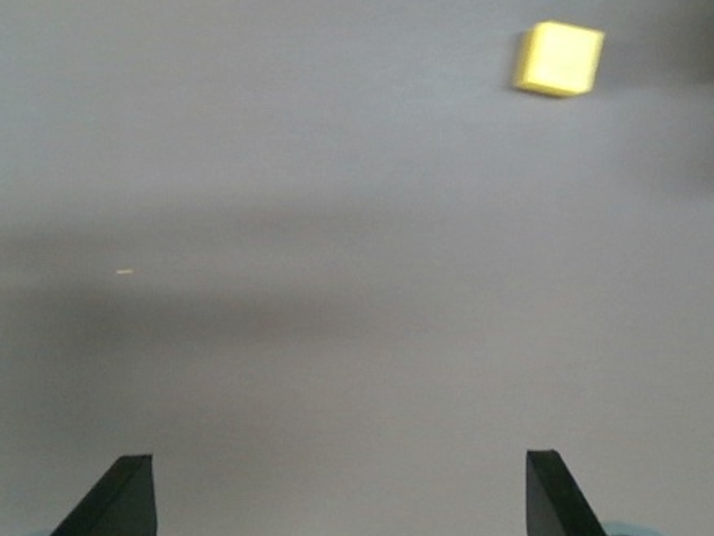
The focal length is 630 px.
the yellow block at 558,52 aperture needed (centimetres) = 6.3
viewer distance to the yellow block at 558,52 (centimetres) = 50.9
